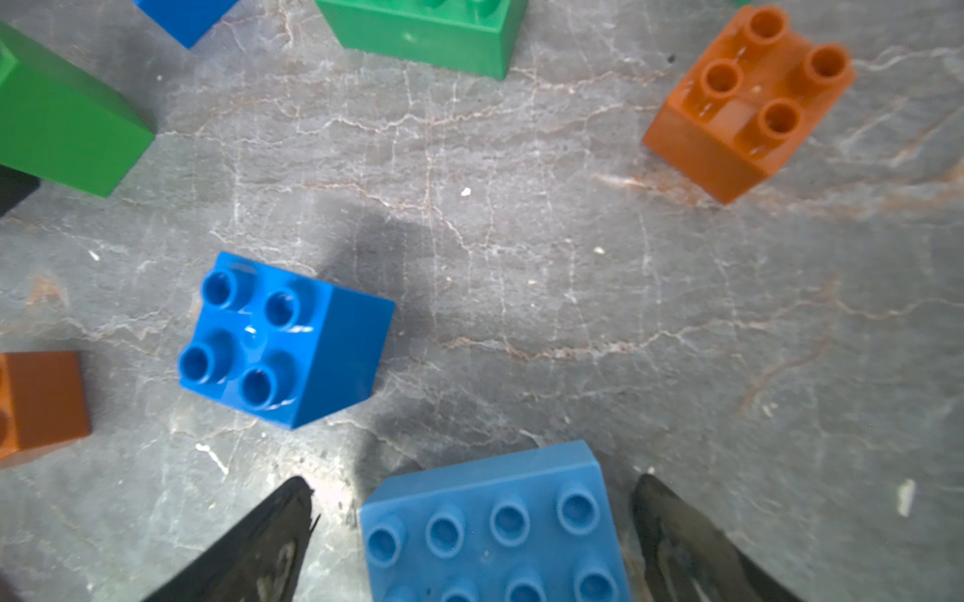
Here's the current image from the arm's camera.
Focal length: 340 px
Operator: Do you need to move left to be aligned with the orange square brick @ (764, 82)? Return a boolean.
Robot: False
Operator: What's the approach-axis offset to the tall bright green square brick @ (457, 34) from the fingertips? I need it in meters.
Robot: The tall bright green square brick @ (457, 34): 0.063 m.
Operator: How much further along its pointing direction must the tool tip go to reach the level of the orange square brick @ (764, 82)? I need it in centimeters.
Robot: Around 3.8 cm forward.
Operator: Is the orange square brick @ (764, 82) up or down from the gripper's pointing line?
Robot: To aim directly at the orange square brick @ (764, 82), the end effector must shift, in its own frame, up.
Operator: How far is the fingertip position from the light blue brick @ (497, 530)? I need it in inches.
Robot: About 0.6 in.
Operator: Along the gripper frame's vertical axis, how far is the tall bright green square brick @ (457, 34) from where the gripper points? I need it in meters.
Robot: The gripper's vertical error to the tall bright green square brick @ (457, 34), expressed in its own frame, is 0.110 m up.
